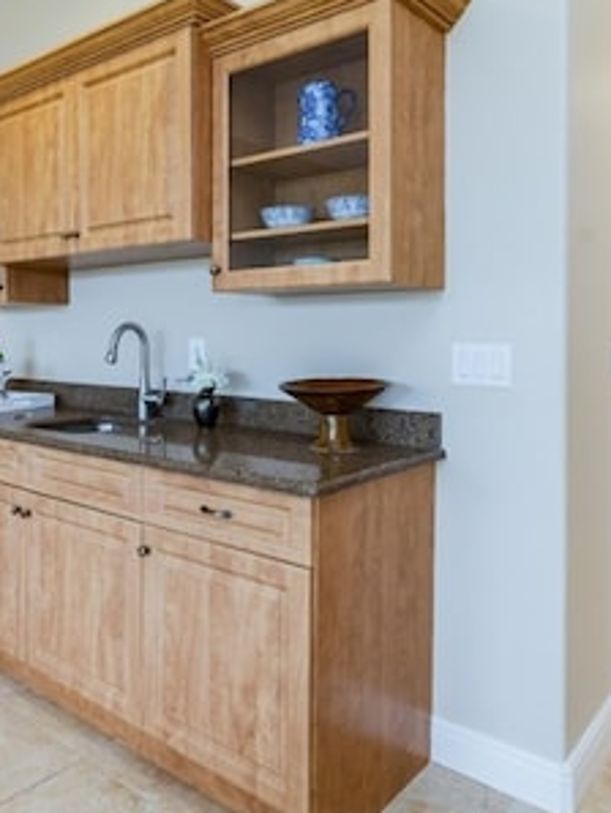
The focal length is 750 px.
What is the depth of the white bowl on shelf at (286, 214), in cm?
223.4
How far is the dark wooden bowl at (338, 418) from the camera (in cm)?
205.7
